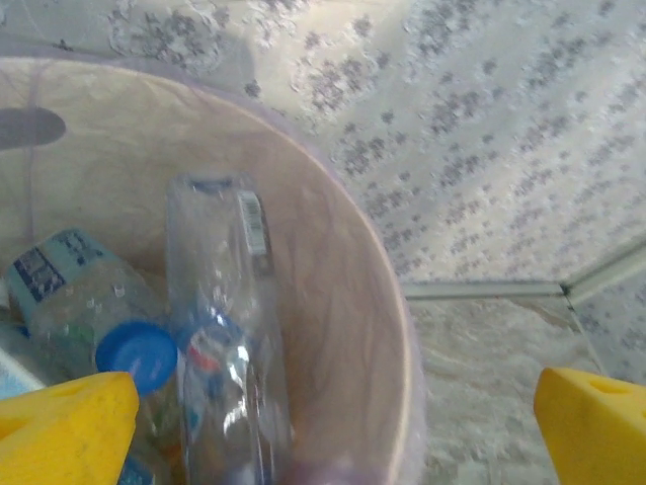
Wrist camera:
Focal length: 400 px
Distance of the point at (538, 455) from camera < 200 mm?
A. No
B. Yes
A
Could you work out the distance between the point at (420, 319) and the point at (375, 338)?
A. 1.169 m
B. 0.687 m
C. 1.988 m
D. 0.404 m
D
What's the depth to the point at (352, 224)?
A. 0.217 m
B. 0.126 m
A
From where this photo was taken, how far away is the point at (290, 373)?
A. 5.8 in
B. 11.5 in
B
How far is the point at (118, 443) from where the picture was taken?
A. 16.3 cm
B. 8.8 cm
B
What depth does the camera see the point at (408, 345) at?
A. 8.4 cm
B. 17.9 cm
B
